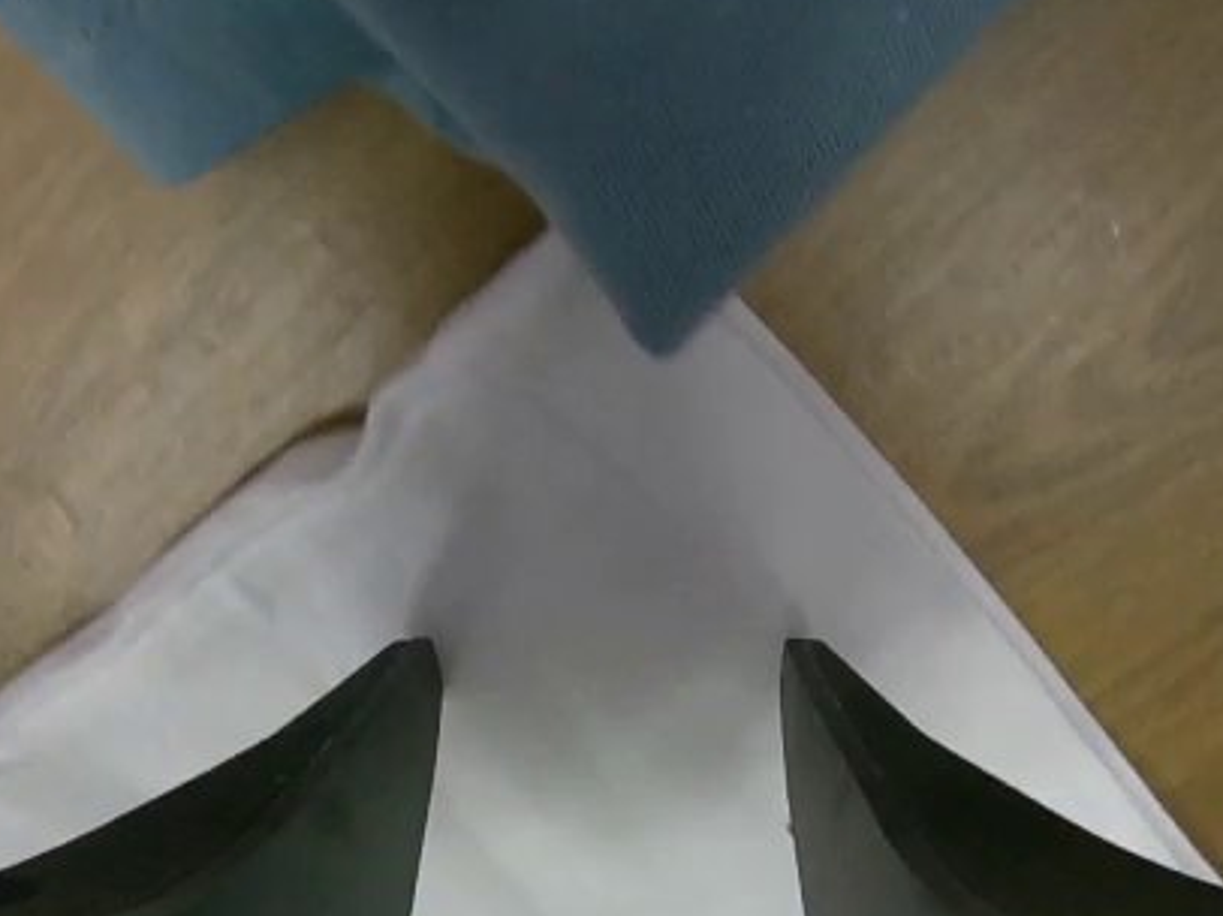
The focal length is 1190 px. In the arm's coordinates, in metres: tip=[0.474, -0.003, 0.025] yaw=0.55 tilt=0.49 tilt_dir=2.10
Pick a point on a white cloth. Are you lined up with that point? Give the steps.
White cloth: at (606, 525)
Going straight down, the gripper lands at: (606, 645)
Error right in the image ≈ 0.001 m
Error up in the image ≈ 0.017 m
Image right, in the arm's axes = (cos(yaw), sin(yaw)) = (cos(0.55), sin(0.55)) = (0.853, 0.523)
Image up, in the arm's axes = (-sin(yaw), cos(yaw)) = (-0.523, 0.853)
Move = error right * image right + error up * image up = 0.001 * (0.853, 0.523) + 0.017 * (-0.523, 0.853) = (-0.008, 0.015) m
New position = tip + move = (0.474, -0.003) + (-0.008, 0.015) = (0.466, 0.012) m
Distance to move = sqrt((-0.008)^2 + 0.015^2) = 0.017 m
Lined up (within 0.02 m)? 0.017 < 0.02, so yes
